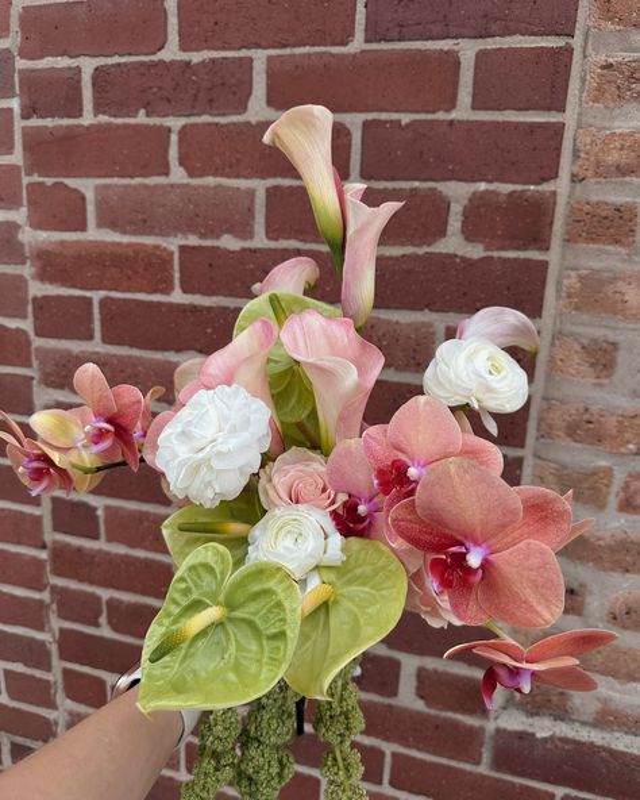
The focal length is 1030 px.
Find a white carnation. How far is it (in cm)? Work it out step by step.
Pixel: (214, 445)
Edges: (176, 495), (251, 396)
Size in pixels = sqrt((251 - 176)^2 + (495 - 396)^2) = 124 px
Physical size ≈ 7.5 cm
Depth = focal length * physical size / size in pixels = 1030 * 7.5 / 124 = 62.3 cm
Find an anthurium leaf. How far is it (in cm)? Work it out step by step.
Pixel: (223, 642)
Edges: (147, 711), (280, 568)
Size in pixels = sqrt((280 - 147)^2 + (711 - 568)^2) = 195 px
Physical size ≈ 11.1 cm
Depth = focal length * physical size / size in pixels = 1030 * 11.1 / 195 = 58.6 cm
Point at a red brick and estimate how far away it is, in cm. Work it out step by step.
Pixel: (462, 150)
Edges: (363, 150), (559, 152)
Size in pixels = sqrt((559 - 363)^2 + (152 - 150)^2) = 196 px
Physical size ≈ 16.9 cm
Depth = focal length * physical size / size in pixels = 1030 * 16.9 / 196 = 88.8 cm
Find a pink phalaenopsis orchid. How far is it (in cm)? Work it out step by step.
Pixel: (488, 543)
Edges: (420, 484), (562, 607)
Size in pixels = sqrt((562 - 420)^2 + (607 - 484)^2) = 188 px
Physical size ≈ 10.5 cm
Depth = focal length * physical size / size in pixels = 1030 * 10.5 / 188 = 57.5 cm
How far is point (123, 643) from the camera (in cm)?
114.7
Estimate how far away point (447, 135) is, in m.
0.89
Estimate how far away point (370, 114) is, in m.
0.91
